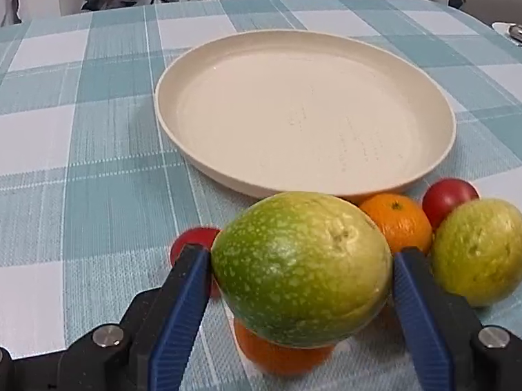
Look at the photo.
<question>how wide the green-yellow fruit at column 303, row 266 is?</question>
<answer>Roughly 46 millimeters</answer>
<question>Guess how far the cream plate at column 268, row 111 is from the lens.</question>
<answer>Roughly 291 millimeters</answer>
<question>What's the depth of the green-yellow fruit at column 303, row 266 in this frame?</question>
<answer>Roughly 101 millimeters</answer>
